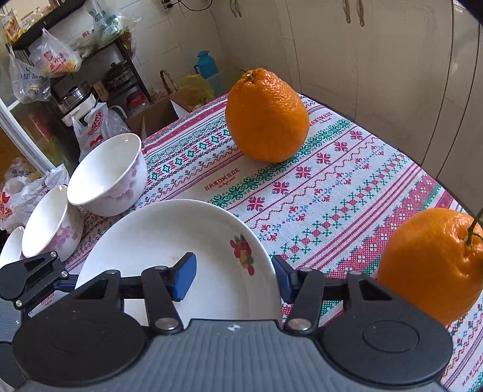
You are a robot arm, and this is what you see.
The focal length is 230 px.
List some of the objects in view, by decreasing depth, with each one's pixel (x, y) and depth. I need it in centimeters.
- blue plastic jug: [206, 66], 133.8 cm
- black metal rack: [136, 80], 112.5 cm
- metal cooking pot: [119, 74], 111.7 cm
- plastic bag: [103, 123], 101.0 cm
- cardboard box: [159, 115], 96.9 cm
- metal cooking pot: [76, 95], 95.3 cm
- white cabinet: [326, 45], 71.1 cm
- white floral bowl: [113, 176], 27.2 cm
- white floral bowl: [55, 224], 25.0 cm
- orange fruit: [266, 119], 17.8 cm
- white plate: [235, 278], 14.6 cm

